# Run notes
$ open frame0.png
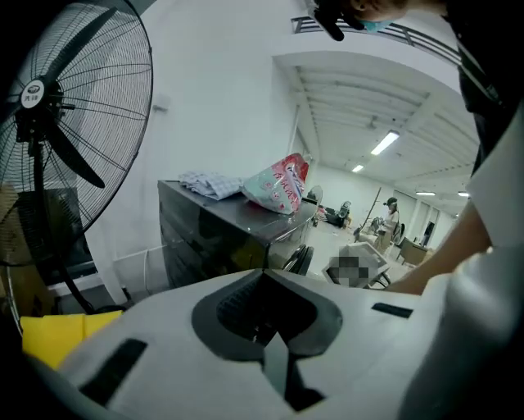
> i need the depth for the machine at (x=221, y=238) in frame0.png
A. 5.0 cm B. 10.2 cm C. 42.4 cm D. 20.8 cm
D
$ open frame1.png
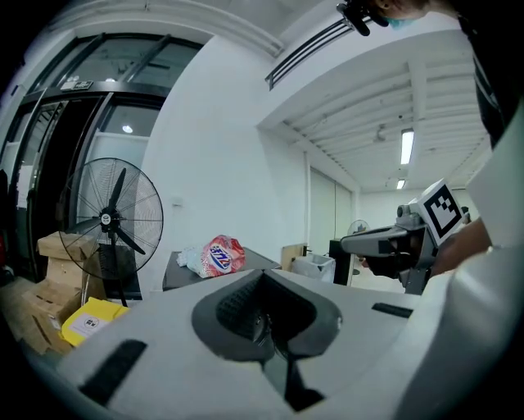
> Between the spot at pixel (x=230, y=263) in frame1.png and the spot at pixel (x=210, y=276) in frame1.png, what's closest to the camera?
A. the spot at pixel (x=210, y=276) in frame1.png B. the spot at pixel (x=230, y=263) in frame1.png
A
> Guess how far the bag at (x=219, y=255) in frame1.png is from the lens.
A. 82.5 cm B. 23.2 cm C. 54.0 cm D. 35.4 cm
C
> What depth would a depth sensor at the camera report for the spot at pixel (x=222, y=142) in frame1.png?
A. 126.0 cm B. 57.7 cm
A
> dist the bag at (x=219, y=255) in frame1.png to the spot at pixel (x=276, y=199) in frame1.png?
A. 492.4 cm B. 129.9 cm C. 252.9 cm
B
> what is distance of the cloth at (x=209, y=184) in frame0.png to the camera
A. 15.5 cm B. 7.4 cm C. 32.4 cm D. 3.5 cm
C
